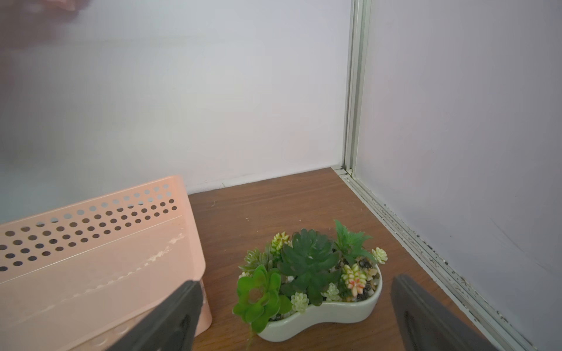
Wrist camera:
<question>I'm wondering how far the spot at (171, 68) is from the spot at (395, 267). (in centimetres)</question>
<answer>50.7</answer>
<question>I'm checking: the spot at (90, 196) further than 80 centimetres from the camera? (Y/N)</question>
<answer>N</answer>
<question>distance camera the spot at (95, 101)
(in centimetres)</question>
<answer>37.4</answer>
